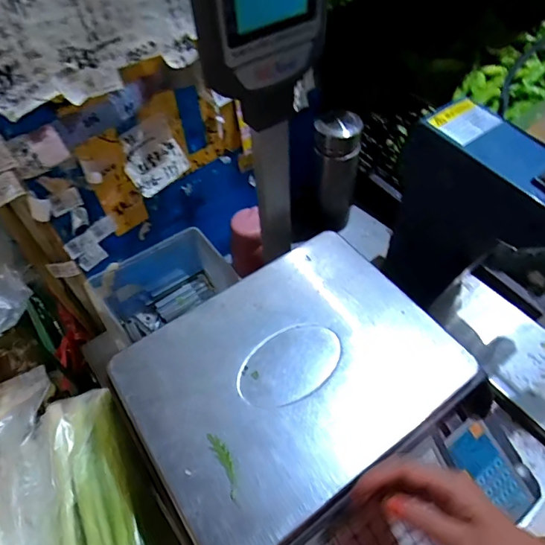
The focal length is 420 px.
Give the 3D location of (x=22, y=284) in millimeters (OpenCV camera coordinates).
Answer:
(-323, 16, 540)

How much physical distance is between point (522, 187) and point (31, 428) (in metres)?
0.65

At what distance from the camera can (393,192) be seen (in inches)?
31.50

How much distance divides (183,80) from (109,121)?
0.11 metres

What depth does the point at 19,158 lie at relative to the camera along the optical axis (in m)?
0.45

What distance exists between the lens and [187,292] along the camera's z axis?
0.73m

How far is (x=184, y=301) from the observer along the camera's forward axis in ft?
2.35

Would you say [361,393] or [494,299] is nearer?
[361,393]

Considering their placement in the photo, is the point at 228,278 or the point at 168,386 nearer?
the point at 168,386

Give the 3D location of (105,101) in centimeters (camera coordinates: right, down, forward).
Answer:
(-19.1, -19.5, 47.6)

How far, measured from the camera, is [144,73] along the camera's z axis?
498mm

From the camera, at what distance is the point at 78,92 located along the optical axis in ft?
1.48

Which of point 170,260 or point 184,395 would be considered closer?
point 184,395

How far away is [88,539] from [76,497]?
48mm

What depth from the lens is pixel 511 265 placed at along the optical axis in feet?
2.29

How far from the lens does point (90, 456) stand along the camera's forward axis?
1.679 ft

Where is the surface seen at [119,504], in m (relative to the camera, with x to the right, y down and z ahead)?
(-0.175, 0.265, 0.477)

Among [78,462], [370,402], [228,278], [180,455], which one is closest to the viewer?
[180,455]

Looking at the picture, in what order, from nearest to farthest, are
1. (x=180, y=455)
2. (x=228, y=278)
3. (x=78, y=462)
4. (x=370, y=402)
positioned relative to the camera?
(x=180, y=455) < (x=370, y=402) < (x=78, y=462) < (x=228, y=278)

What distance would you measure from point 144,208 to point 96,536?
16.51 inches

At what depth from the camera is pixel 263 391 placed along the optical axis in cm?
44.8

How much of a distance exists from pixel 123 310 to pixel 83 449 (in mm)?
255

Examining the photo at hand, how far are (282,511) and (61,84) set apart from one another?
1.568ft
